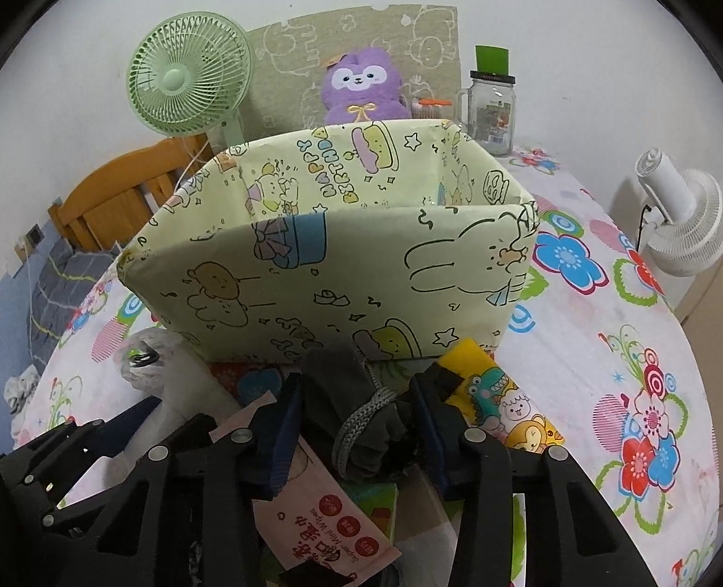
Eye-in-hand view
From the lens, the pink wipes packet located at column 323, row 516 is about 0.081 m away.
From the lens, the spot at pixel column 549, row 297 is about 0.182 m away.
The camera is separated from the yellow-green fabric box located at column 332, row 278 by 0.112 m.
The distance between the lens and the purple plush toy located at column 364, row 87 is 0.370 m.
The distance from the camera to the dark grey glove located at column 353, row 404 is 0.100 m.
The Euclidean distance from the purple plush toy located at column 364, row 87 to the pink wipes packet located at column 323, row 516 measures 0.501 m.
